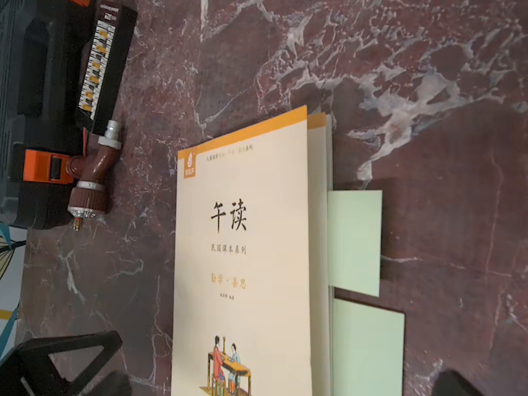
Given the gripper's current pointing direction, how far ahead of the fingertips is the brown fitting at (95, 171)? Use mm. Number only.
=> 288
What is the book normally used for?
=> Reading
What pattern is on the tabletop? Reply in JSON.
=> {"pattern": "marble veining"}
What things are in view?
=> Book, pale green sheets, black case, bit set, brown fitting
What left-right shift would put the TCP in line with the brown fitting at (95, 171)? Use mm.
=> 212 left
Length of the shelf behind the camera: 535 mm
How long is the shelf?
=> The shelf is 535 mm long.
